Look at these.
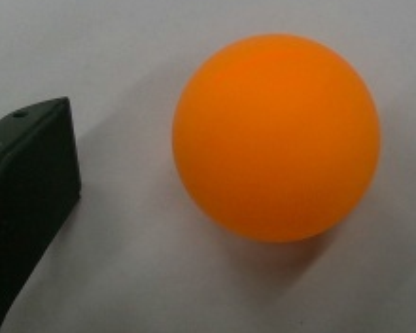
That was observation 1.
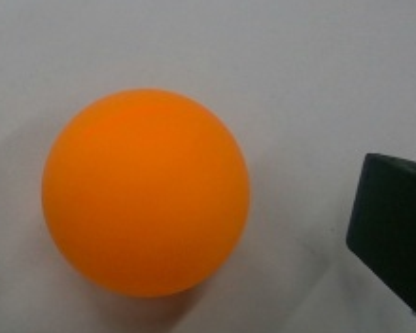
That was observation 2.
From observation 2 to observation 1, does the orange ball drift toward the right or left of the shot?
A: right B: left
A: right
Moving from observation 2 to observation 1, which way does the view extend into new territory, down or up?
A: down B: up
A: down
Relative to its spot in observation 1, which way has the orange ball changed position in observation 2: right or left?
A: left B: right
A: left
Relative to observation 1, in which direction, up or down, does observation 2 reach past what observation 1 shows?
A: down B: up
B: up
